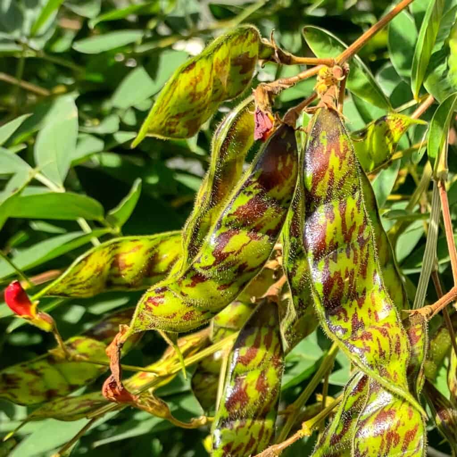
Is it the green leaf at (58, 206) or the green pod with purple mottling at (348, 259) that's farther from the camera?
the green leaf

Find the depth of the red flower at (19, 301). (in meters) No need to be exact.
0.25 meters

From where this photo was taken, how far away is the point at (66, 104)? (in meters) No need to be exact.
0.31 meters

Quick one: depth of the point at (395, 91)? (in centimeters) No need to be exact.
29 centimeters

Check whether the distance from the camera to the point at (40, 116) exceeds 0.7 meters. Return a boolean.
false

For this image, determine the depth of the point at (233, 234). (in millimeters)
223 millimeters

